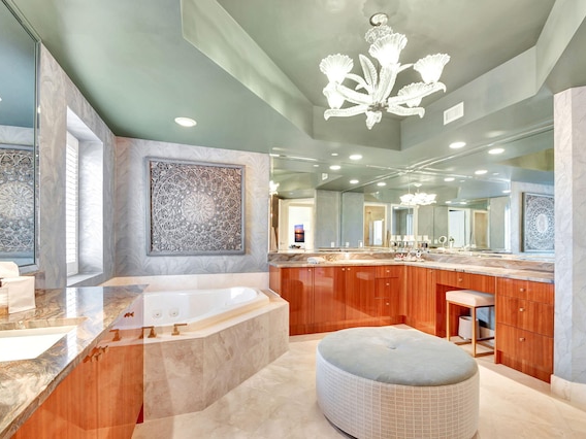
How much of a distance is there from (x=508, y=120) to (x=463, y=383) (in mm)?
2278

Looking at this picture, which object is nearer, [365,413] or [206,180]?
[365,413]

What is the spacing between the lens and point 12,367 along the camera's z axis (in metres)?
0.76

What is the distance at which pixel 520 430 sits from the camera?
5.73 feet

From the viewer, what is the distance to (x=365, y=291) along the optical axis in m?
3.67

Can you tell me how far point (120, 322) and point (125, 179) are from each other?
249 cm

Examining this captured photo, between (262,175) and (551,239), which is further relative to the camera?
(262,175)

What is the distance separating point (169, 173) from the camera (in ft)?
11.4

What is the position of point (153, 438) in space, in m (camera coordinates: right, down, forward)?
(-0.81, 1.27, 1.76)

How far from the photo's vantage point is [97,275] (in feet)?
9.26

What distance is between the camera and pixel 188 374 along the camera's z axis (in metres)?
2.00

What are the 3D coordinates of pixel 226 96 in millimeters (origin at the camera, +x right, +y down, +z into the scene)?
(-499, -935, 2273)

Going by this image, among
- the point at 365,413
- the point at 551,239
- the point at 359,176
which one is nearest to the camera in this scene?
the point at 365,413

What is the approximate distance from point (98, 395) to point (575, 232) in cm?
298

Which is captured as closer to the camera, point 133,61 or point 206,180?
point 133,61

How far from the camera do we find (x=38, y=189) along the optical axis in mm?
1720

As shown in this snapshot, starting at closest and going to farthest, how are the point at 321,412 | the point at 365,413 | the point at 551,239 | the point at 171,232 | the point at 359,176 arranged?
the point at 365,413
the point at 321,412
the point at 551,239
the point at 171,232
the point at 359,176

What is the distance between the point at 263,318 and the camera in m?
2.65

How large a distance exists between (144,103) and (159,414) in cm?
227

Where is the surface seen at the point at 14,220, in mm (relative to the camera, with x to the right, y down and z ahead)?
(-1364, 3, 1528)

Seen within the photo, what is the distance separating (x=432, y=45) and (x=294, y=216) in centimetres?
251

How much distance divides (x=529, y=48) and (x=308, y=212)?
9.25 ft

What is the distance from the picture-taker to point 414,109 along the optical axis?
83.5 inches
